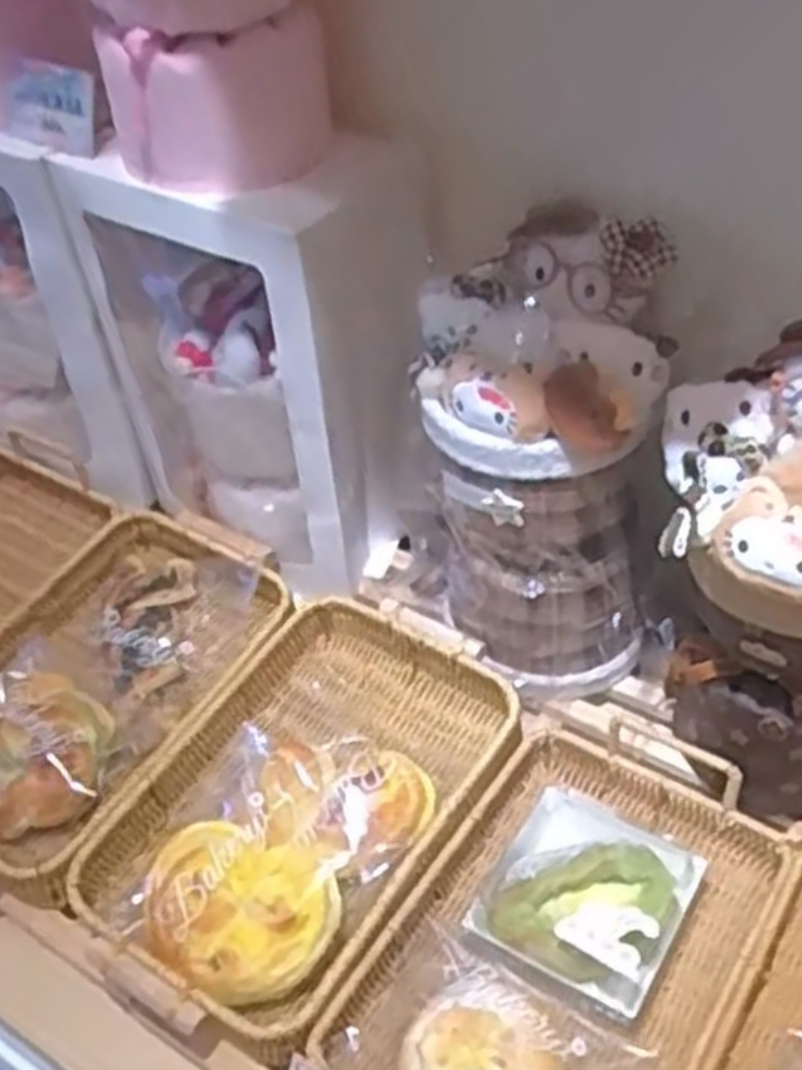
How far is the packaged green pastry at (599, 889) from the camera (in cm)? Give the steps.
Edges: (504, 851), (674, 942)
Physical size: about 12.6 cm
Apparent size = sqrt((674 - 504)^2 + (942 - 851)^2) = 193 px
Focal length: about 1110 px
Distance = focal length * physical size / apparent size = 1110 * 12.6 / 193 = 72.5 cm
